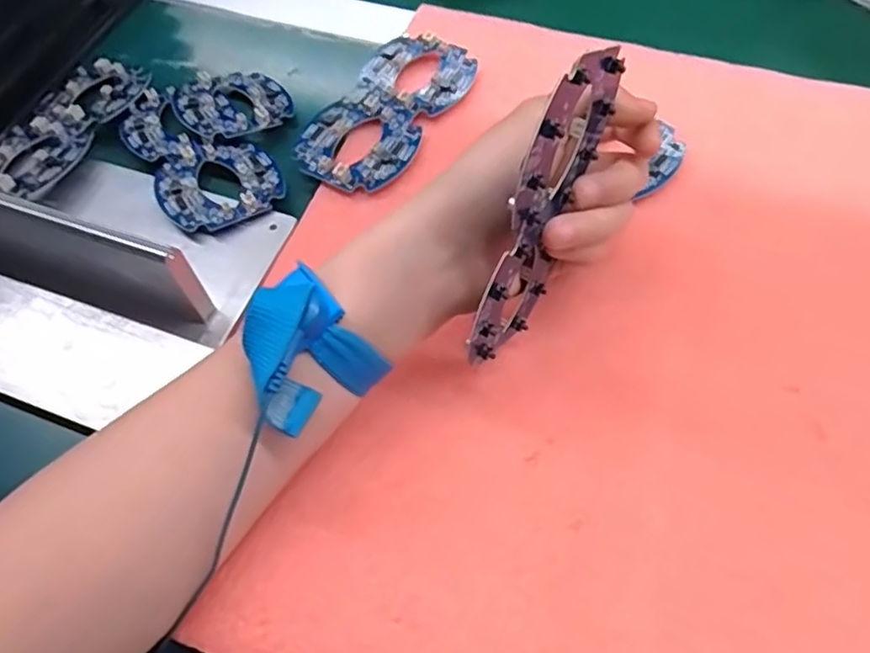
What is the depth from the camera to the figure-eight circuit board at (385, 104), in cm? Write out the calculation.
Edge pixels: (452, 44), (323, 182)
Real size across the line of sight ~ 11.2 cm
Apparent size = sqrt((452 - 323)**2 + (182 - 44)**2) = 189 px
Focal length ~ 650 px
Distance from the camera = focal length * real size / apparent size = 650 * 11.2 / 189 = 38.5 cm
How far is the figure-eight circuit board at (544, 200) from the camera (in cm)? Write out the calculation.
Edge pixels: (602, 49), (480, 362)
Real size across the line of sight ~ 13.0 cm
Apparent size = sqrt((602 - 480)**2 + (362 - 49)**2) = 336 px
Distance from the camera = focal length * real size / apparent size = 650 * 13.0 / 336 = 25.1 cm
